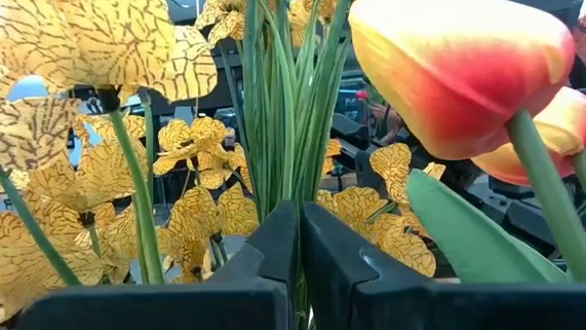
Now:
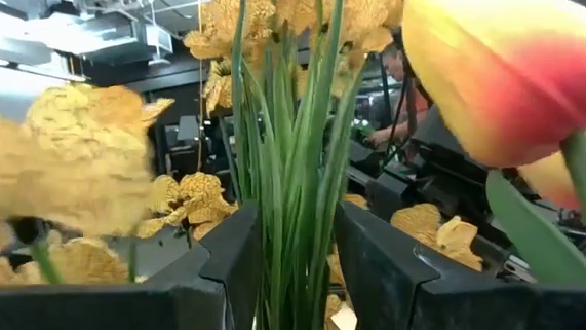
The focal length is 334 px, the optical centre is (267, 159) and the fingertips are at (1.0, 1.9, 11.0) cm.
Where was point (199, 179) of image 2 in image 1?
[207, 123]
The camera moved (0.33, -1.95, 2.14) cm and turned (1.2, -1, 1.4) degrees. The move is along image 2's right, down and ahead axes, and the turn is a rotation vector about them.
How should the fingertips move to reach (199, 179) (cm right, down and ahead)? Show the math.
In image 1: (207, 123)
Lens distortion: small
With the camera's turn undone = (207, 123) rotated by (-1.2, 1, -1.4) degrees = (212, 132)
Disparity in y = 132 - 179 = -47 px
Pixels from centre = 132 - 159 = -27 px
Depth = (focal length * move down - pixels from centre * move ahead) / disparity = (334 * (-1.95) - (-27) * 2.14) / (-47) = (-651.3 - (-57.78)) / (-47) = -593.52 / (-47) = 12.6 cm
Right of the camera = (x - centre x) * depth / focal length = (199 - 267) * 12.6 / 334 = -2.6 cm
Down from the camera = (y - centre y) * depth / focal length = (179 - 159) * 12.6 / 334 = 0.8 cm
From the fingertips = (right, down, depth) - fingertips = (-2.6, 0.8, 12.6) - (1.0, 1.9, 11.0) = (-3.6, -1.1, 1.6) cm
Would closing now pinch that exact spot? no
